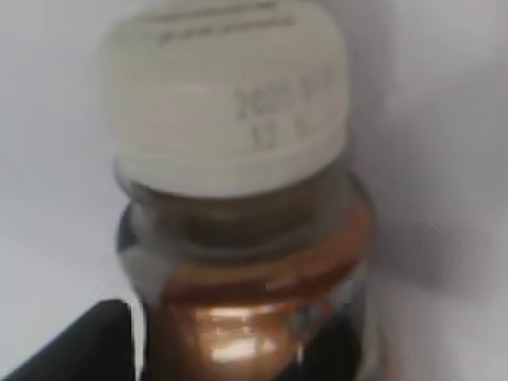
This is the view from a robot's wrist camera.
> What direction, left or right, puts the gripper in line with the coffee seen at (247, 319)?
left
